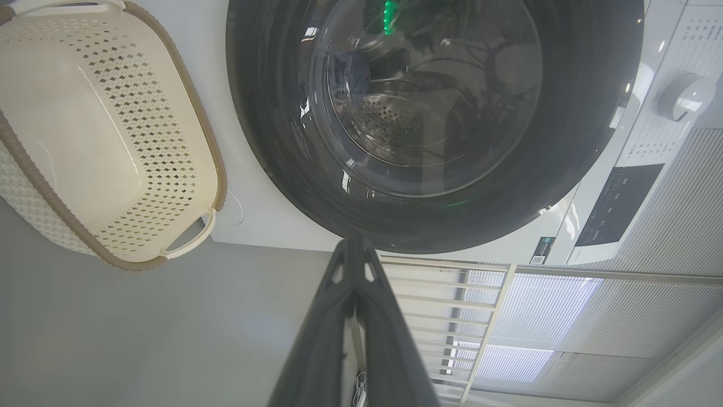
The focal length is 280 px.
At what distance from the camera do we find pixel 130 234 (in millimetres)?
378

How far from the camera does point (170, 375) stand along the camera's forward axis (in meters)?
0.51

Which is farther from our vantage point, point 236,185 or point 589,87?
point 236,185

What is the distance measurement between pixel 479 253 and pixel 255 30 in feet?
1.51

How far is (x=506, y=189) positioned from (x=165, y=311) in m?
0.62

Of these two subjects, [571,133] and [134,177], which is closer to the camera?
[571,133]

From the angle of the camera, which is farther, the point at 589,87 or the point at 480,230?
the point at 480,230

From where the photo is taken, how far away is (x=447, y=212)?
41.2 cm

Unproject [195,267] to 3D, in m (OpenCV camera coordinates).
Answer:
(-0.343, 0.143, 0.572)

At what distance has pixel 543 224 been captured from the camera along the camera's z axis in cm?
41.7

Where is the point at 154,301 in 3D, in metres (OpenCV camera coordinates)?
(-0.363, 0.182, 0.477)

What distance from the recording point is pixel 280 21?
30.2 centimetres

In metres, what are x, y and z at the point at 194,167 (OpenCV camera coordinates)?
(-0.268, -0.051, 0.443)

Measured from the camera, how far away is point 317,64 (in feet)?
1.19

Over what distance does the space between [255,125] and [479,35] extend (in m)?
0.30

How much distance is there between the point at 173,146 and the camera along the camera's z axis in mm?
430

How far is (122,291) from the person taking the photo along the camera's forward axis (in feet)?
1.38

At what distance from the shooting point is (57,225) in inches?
10.38

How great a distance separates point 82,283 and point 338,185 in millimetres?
379

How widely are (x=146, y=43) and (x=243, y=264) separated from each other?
556 millimetres

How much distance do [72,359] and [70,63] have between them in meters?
0.39
